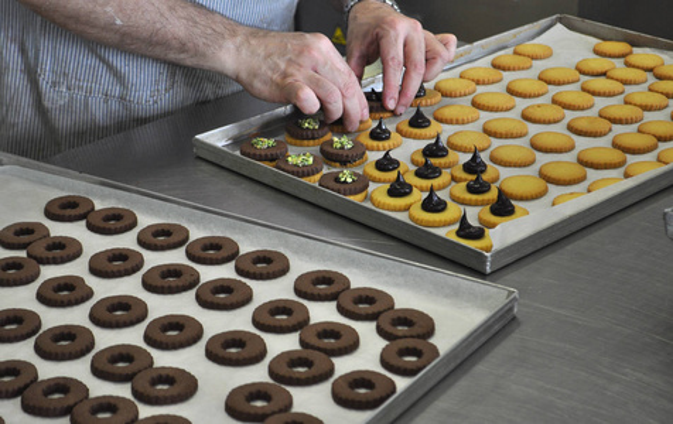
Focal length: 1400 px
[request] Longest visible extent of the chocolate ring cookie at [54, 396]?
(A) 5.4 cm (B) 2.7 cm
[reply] A
